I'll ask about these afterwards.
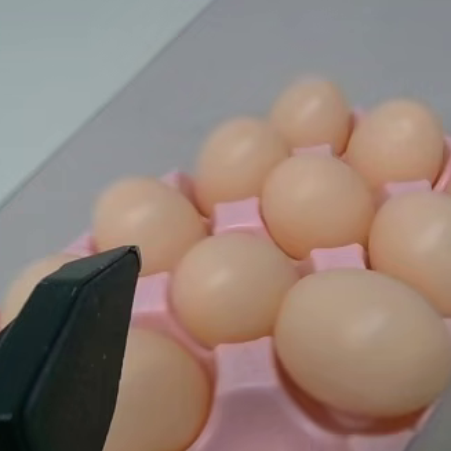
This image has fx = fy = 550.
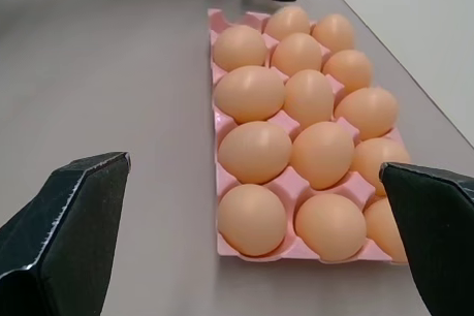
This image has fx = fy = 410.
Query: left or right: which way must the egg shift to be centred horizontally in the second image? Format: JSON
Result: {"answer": "left"}
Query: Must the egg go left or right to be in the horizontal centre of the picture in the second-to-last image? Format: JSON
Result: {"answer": "left"}
